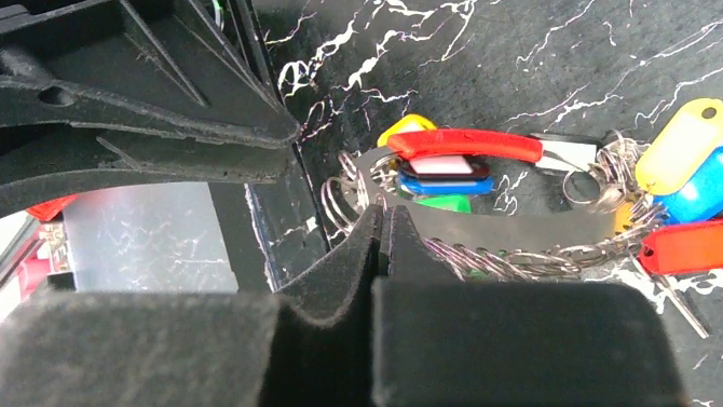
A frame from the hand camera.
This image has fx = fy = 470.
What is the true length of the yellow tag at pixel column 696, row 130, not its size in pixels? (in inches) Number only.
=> 1.9
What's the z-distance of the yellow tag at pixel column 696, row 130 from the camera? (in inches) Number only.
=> 7.8
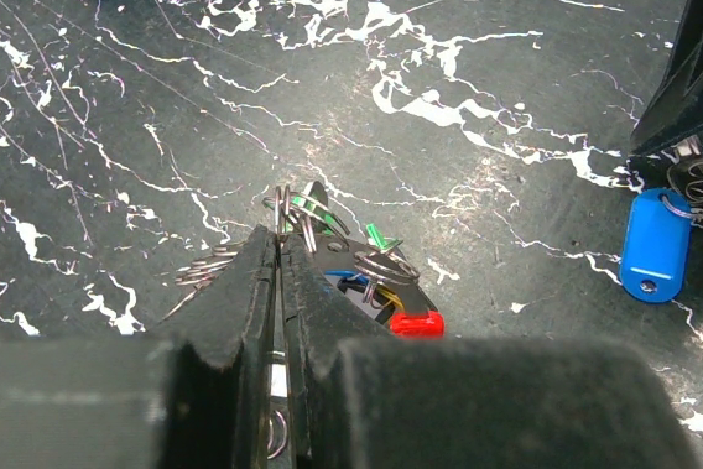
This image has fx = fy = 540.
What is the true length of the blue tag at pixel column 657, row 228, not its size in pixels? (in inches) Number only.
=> 1.9
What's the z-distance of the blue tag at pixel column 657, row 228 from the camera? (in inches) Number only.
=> 8.7
